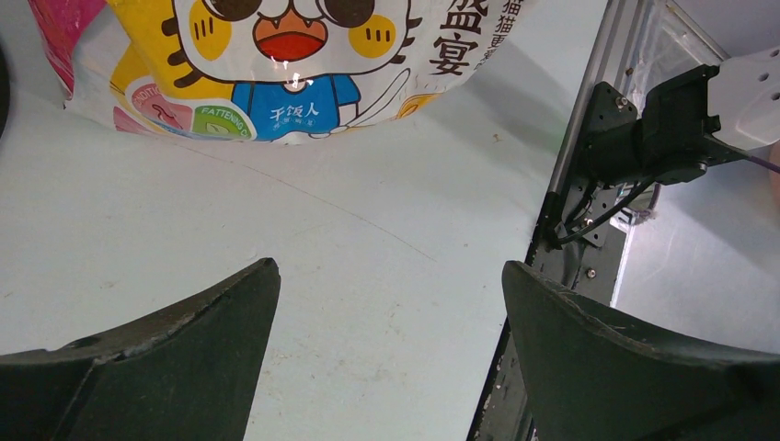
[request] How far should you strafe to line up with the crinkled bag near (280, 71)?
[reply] Left: 5.1 centimeters.
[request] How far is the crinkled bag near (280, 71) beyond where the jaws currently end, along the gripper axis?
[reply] Roughly 9.5 centimeters.
